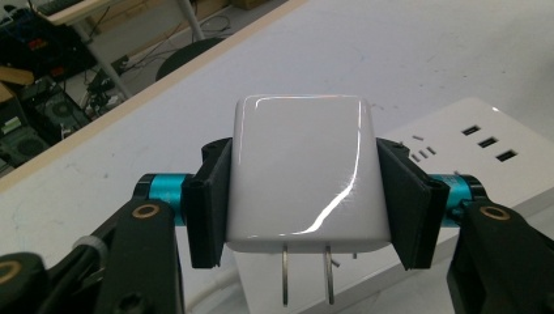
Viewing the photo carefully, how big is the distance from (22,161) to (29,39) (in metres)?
1.367

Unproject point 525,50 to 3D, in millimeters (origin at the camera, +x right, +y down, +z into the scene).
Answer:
(253, -108, 287)

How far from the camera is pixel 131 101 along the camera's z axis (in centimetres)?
41.0

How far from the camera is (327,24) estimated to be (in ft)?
1.398

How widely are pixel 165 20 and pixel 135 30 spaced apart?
19.7 centimetres

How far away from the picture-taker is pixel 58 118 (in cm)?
138.3

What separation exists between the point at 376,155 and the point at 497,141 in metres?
0.145

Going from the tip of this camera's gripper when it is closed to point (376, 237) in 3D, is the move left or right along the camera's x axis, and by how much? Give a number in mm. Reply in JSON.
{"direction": "right", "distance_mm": 20}

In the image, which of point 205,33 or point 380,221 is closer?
point 380,221

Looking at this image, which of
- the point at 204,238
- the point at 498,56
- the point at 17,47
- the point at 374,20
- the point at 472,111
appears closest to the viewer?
the point at 204,238

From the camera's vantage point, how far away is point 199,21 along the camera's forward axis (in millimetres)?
2433

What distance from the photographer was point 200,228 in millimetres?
75

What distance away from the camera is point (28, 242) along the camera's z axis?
0.268 meters

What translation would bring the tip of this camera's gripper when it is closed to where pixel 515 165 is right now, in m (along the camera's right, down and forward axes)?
(0.138, 0.003, 0.064)

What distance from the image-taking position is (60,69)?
223.0cm

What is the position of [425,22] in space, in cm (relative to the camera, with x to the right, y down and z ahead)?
(19.2, -17.4, 36.5)

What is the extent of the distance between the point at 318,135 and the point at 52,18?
136.0 cm

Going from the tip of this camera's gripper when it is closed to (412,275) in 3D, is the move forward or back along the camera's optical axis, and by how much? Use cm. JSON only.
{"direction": "forward", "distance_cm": 6.1}

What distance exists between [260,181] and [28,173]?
39.4 centimetres

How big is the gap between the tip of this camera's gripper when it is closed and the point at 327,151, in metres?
0.016

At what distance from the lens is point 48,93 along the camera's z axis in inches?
54.34

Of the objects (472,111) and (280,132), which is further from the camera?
(472,111)

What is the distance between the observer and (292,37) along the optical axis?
1.385 feet

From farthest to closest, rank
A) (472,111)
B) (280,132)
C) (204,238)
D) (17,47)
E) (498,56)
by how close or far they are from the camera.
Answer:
1. (17,47)
2. (498,56)
3. (472,111)
4. (280,132)
5. (204,238)

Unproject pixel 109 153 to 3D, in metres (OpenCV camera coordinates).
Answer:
(-0.198, -0.004, 0.333)

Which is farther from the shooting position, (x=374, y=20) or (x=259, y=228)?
(x=374, y=20)

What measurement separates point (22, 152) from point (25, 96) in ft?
1.214
